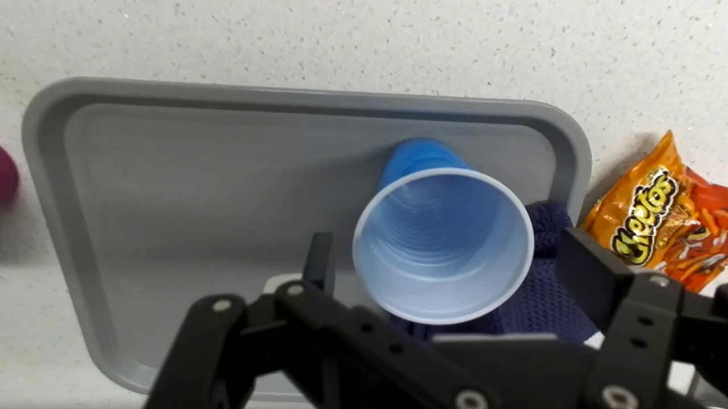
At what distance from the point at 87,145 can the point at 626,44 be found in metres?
0.396

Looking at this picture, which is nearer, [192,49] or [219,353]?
[219,353]

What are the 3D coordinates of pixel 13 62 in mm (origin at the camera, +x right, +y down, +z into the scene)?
(-248, -96, 291)

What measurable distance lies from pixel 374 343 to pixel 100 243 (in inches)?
13.83

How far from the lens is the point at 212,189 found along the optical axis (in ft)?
1.082

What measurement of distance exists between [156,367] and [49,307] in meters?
0.112

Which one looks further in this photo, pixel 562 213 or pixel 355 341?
pixel 562 213

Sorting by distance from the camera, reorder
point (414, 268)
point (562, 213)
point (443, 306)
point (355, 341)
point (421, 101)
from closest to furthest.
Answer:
point (355, 341)
point (443, 306)
point (414, 268)
point (421, 101)
point (562, 213)

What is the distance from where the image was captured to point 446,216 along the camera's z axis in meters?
0.303

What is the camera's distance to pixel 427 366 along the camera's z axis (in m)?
0.078

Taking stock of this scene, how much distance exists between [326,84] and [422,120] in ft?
0.244

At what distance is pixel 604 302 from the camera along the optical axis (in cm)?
12.7

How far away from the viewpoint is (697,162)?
32.0cm

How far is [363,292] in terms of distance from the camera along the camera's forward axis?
37.2cm

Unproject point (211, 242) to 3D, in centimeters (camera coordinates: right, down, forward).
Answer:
(-13.2, 3.6, 35.1)

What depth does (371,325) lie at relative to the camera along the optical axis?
0.092 meters

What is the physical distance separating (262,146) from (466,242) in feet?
0.542

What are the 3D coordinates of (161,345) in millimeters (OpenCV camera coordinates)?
(-200, 142, 402)

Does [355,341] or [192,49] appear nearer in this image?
[355,341]

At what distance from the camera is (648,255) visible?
30.3 cm

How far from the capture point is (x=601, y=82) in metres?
0.295

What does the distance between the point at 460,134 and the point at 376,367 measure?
9.93 inches

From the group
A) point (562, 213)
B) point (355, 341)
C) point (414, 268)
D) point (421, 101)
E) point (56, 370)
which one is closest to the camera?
point (355, 341)
